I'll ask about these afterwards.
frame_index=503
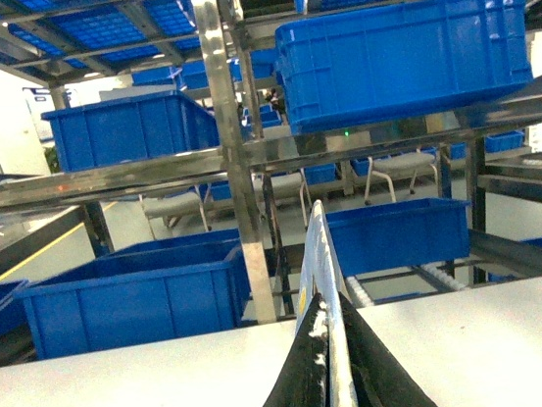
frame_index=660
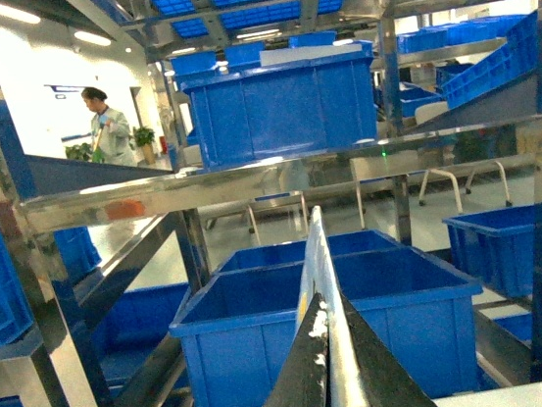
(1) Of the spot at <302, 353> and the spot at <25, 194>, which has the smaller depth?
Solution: the spot at <302, 353>
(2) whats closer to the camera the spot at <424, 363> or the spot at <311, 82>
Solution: the spot at <424, 363>
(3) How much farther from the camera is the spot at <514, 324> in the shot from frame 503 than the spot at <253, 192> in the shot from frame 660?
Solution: 165 millimeters
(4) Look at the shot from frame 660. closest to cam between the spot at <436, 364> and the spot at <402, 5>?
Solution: the spot at <436, 364>
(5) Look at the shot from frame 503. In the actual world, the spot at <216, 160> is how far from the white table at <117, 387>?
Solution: approximately 421 millimeters
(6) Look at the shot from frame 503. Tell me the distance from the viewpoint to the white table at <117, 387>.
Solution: approximately 664 millimeters
